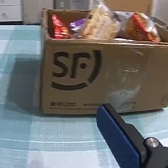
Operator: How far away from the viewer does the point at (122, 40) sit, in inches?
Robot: 8.7in
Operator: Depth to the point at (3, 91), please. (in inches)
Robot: 11.4in
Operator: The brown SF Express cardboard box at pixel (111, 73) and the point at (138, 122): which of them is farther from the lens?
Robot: the point at (138, 122)
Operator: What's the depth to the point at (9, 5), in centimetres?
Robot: 163.9cm
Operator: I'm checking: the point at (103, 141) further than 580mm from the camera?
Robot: no
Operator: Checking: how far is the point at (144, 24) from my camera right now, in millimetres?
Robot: 289mm
